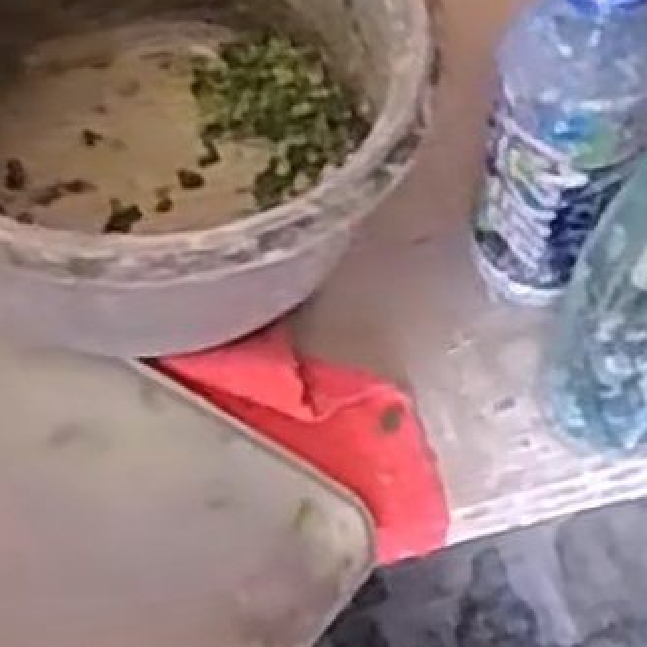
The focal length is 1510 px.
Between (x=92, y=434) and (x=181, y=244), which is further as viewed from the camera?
(x=92, y=434)

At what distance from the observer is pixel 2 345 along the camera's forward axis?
0.696m

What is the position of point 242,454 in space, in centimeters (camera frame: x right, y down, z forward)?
(-3.5, 5.7, 66.7)

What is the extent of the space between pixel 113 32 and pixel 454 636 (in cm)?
40.9

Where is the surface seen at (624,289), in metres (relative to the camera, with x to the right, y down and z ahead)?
(0.115, -0.013, 0.568)

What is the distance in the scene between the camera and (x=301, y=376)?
67.4cm

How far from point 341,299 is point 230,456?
103 millimetres

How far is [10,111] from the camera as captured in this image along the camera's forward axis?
776mm

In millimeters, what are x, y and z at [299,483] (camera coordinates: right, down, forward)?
(-10, 69, 656)

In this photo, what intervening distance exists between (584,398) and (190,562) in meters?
0.181

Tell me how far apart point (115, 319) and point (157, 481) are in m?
0.074

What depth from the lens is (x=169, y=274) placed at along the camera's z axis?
0.573 meters

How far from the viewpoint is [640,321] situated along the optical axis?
571mm

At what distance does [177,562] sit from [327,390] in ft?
0.327

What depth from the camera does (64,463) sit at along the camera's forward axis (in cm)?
67.6

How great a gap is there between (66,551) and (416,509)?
0.151 meters

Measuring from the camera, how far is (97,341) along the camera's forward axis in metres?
0.661

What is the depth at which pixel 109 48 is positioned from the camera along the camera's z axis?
78.7 cm

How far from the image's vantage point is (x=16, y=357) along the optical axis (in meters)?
0.695
